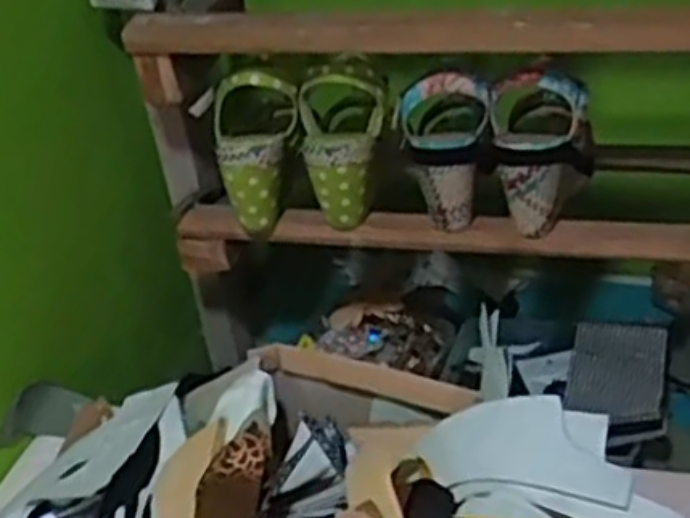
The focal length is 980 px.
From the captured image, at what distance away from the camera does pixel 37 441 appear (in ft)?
2.83

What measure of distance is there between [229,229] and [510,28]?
13.17 inches

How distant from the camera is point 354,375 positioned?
2.414ft

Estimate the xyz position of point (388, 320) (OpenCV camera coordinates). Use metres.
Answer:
(0.048, 0.069, 1.090)

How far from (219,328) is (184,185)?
0.618 ft

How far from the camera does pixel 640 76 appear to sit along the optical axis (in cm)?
104.6

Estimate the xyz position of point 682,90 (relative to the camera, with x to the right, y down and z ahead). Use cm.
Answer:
(37.1, -18.4, 107.1)

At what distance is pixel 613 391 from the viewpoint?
3.172 ft

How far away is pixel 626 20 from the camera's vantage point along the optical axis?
754 millimetres

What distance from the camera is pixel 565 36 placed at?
765 mm

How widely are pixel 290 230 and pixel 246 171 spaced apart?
7.5cm

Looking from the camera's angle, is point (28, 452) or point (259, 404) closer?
point (259, 404)

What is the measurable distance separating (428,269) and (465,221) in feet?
1.28

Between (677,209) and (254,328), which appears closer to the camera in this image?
(677,209)

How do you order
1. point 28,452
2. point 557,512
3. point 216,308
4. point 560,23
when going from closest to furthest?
point 557,512, point 560,23, point 28,452, point 216,308

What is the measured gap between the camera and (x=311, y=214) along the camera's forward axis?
36.30 inches

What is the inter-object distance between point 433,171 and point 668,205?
0.33 m

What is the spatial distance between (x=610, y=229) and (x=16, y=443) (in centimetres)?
54.5

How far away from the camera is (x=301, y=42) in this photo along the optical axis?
820 mm

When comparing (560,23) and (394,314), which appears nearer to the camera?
(560,23)

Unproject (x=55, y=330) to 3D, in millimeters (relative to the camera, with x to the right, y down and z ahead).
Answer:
(-287, 71, 981)

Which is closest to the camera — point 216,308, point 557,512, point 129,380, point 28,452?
point 557,512

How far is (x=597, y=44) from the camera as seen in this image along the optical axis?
77.4 cm
